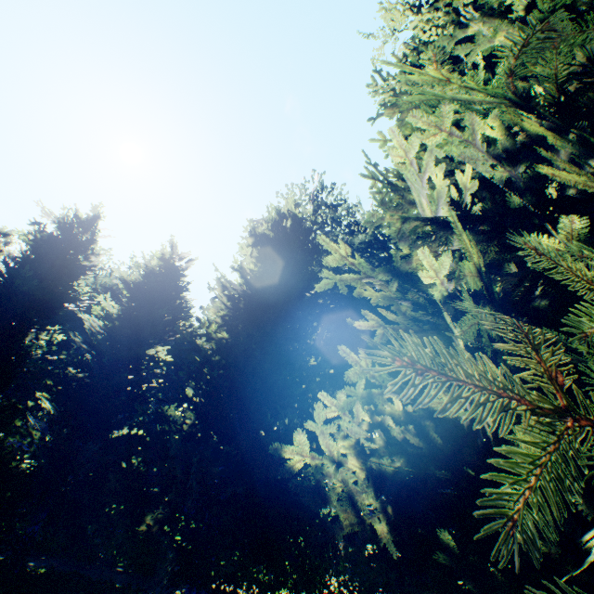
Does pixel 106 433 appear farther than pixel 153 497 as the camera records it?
Yes

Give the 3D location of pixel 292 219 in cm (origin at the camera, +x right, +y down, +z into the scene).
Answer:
(-20, -369, 1415)

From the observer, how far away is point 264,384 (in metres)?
9.46

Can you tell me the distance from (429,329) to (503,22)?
6.14 meters

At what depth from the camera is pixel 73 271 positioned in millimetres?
13039

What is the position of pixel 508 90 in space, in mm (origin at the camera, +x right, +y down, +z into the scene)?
(1972, -1928, 2773)

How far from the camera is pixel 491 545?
13.5ft

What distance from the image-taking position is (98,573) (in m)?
9.42

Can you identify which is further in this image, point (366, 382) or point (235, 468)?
point (235, 468)

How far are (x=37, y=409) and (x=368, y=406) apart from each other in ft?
114

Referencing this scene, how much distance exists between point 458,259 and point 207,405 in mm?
8692

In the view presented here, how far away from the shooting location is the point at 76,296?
13.2m

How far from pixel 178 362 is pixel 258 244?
86.4 feet

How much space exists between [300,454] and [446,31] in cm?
964

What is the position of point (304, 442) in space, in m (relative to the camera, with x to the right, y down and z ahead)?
(0.12, 2.18, 4.45)

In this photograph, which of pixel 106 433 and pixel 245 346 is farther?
pixel 106 433

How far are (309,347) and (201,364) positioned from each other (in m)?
3.93

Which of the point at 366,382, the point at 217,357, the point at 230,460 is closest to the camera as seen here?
the point at 366,382

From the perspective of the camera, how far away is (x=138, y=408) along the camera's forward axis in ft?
34.1

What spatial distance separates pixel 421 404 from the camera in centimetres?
100

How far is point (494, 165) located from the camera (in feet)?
18.8

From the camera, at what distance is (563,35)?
248 cm

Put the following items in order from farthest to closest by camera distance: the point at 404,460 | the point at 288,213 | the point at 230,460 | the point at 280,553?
the point at 288,213, the point at 230,460, the point at 280,553, the point at 404,460
